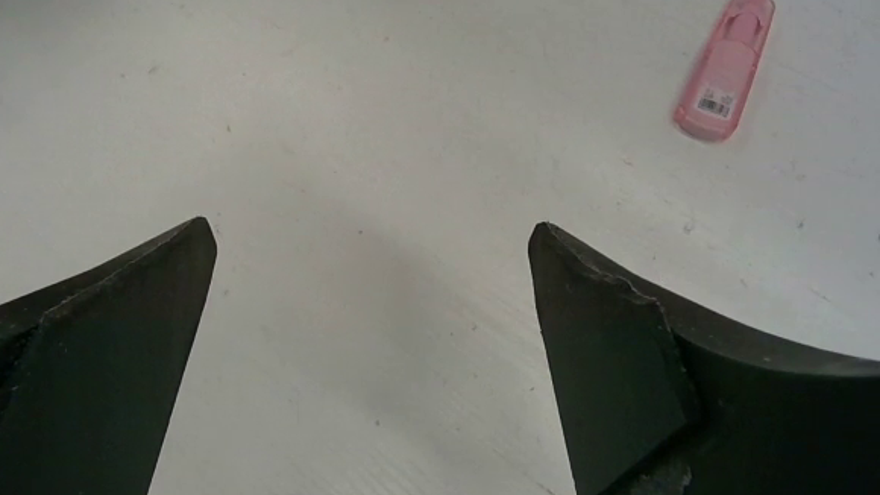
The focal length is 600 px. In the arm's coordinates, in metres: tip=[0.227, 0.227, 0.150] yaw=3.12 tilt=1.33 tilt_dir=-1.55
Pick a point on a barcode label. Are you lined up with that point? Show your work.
Barcode label: pixel (716, 102)
Where the gripper would land if it went straight down: (427, 330)
Error right in the picture ≈ 0.137 m
Error up in the picture ≈ 0.098 m
Picture right, in the arm's axes = (cos(yaw), sin(yaw)) = (cos(3.12), sin(3.12)) = (-1.000, 0.022)
Picture up, in the arm's axes = (-sin(yaw), cos(yaw)) = (-0.022, -1.000)
Move = error right × picture right + error up × picture up = 0.137 × (-1.000, 0.022) + 0.098 × (-0.022, -1.000) = (-0.139, -0.095) m
Goal = tip + move = (0.227, 0.227) + (-0.139, -0.095) = (0.088, 0.132) m
Distance to move = √((-0.139)² + (-0.095)²) = 0.168 m
Lined up (within 0.02 m)? 0.168 ≥ 0.02, so no
